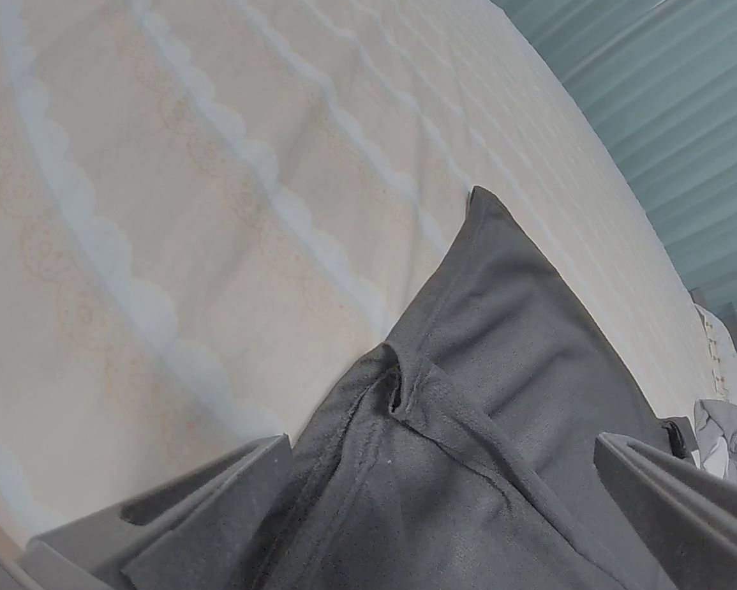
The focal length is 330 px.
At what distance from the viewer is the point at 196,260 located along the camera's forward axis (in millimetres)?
126

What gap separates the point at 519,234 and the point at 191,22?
0.906 ft

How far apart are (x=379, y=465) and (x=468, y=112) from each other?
334 mm

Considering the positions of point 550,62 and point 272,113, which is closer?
point 272,113

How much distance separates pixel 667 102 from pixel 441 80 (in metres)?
1.466

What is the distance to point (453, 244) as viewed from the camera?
212 mm

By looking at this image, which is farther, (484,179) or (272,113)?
(484,179)

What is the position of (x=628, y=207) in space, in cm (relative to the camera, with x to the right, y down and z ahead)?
(71.6, -24.7, 72.4)

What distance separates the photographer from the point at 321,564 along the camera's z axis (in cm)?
10.4

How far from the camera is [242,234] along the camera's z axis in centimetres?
14.0

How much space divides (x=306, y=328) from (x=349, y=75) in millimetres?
192

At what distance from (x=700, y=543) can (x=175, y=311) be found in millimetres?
161

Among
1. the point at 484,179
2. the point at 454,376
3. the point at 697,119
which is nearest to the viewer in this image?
the point at 454,376

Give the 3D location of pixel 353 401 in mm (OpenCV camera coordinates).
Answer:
(-7, 44, 137)

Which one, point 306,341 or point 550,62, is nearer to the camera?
point 306,341

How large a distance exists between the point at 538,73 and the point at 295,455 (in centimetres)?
96.0

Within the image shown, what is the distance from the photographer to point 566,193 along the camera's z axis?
40.2 centimetres

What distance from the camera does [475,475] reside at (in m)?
0.148

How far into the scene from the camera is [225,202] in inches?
5.48

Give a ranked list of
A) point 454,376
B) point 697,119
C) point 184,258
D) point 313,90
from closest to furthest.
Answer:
point 184,258
point 454,376
point 313,90
point 697,119

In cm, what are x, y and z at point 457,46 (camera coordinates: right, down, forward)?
(11.4, -36.1, 39.5)

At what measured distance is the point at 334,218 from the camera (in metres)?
0.169

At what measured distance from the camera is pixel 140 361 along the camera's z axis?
105 mm
